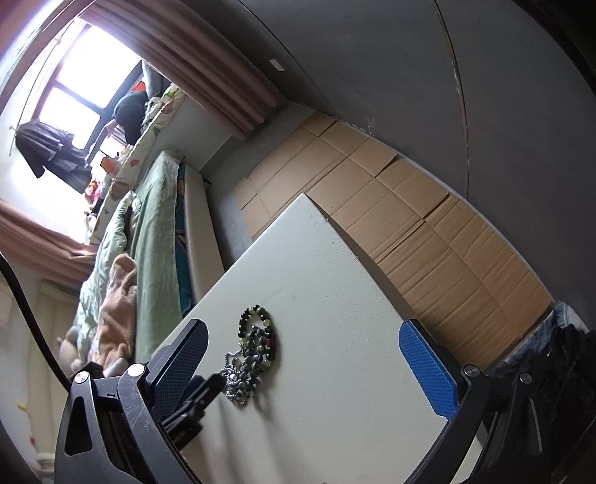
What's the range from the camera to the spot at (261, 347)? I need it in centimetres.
~22.0 cm.

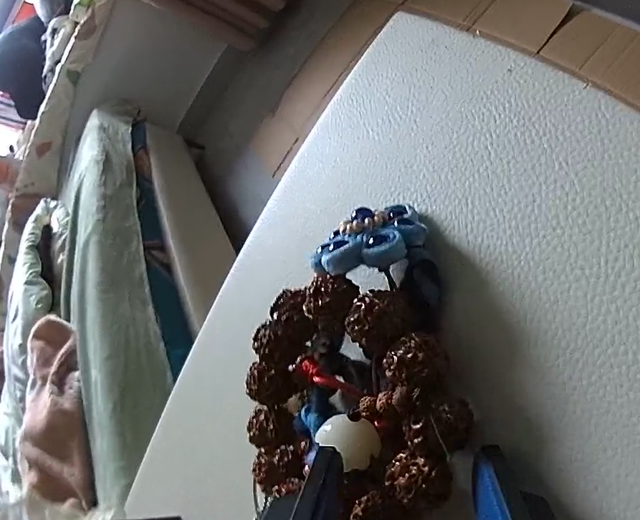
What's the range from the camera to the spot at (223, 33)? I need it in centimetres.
~131.7 cm.

